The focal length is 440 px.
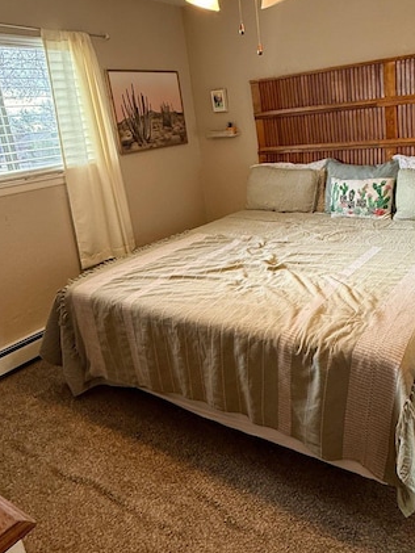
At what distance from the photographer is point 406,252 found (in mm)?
2174

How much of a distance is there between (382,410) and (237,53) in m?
3.25

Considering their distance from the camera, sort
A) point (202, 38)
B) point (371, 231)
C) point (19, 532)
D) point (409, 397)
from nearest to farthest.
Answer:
1. point (19, 532)
2. point (409, 397)
3. point (371, 231)
4. point (202, 38)

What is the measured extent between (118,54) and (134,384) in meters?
2.54

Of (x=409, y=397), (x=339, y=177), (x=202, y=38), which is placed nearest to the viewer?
(x=409, y=397)

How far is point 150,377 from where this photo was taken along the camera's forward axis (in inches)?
86.1

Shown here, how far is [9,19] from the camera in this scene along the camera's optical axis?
110 inches

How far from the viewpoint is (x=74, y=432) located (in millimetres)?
2389

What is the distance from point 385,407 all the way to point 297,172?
2.30 metres

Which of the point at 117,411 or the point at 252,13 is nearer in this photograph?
the point at 117,411

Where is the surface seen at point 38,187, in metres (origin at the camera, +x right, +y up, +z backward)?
(-1.10, 0.63, -3.08)

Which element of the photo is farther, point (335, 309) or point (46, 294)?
point (46, 294)

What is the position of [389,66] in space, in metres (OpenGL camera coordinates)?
(1.32, 1.52, -2.85)

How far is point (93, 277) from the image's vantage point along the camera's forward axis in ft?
8.11

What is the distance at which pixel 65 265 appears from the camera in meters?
3.31

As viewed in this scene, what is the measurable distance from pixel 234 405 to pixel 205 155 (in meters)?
2.89

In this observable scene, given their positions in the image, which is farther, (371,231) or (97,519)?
(371,231)

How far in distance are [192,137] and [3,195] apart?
72.9 inches

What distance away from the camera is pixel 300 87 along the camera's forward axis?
3333 mm

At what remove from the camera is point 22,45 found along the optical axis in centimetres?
291

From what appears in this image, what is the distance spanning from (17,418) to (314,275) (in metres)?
1.77

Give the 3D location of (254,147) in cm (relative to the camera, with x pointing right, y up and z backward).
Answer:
(45, 118, -382)

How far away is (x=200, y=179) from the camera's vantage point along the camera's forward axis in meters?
4.27
